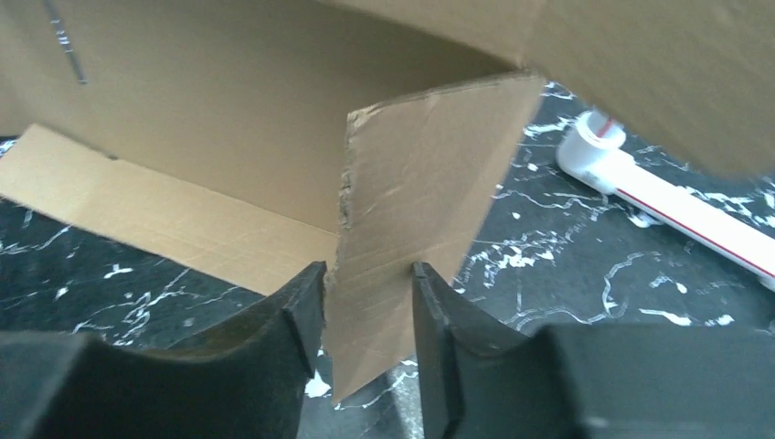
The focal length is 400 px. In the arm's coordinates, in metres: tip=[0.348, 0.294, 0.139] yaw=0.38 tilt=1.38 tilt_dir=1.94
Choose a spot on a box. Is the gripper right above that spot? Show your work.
Box: at (265, 136)
Spot straight below the gripper: (367, 270)
Gap right in the picture ≈ -0.059 m
Gap up in the picture ≈ 0.098 m
Picture right, in the arm's axes = (cos(yaw), sin(yaw)) = (cos(0.38), sin(0.38)) = (0.929, 0.371)
Picture up, in the arm's axes = (-sin(yaw), cos(yaw)) = (-0.371, 0.929)
Move = gap right × picture right + gap up × picture up = -0.059 × (0.929, 0.371) + 0.098 × (-0.371, 0.929) = (-0.091, 0.069) m
New position = tip + move = (0.348, 0.294) + (-0.091, 0.069) = (0.257, 0.363) m
Length of the move = √((-0.091)² + 0.069²) = 0.114 m
Lined up (within 0.02 m)? 0.114 ≥ 0.02, so no
